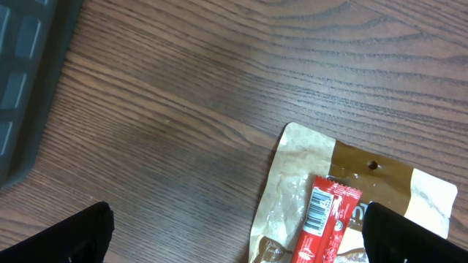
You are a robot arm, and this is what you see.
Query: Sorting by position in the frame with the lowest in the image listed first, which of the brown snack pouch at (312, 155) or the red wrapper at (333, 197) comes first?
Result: the red wrapper
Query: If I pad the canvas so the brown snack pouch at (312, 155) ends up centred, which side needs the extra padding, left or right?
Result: right
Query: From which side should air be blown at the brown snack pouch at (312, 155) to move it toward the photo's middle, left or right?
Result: right
